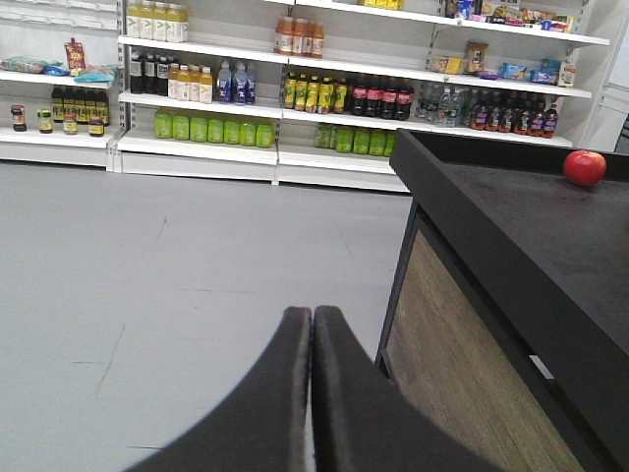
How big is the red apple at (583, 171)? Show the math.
Real size: about 8.5 cm
Endpoints: (582, 185), (587, 151)
Size in the image = sqrt((587 - 582)^2 + (185 - 151)^2) = 34 px
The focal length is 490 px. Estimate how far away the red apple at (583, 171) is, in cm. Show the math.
Distance = focal length * real size / size in the image = 490 * 8.5 / 34 = 122.5 cm
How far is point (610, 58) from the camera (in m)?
2.878
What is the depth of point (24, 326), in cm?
150.4
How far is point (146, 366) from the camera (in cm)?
141.9
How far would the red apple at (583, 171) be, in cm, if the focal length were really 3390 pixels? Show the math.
Distance = focal length * real size / size in the image = 3390 * 8.5 / 34 = 847.5 cm
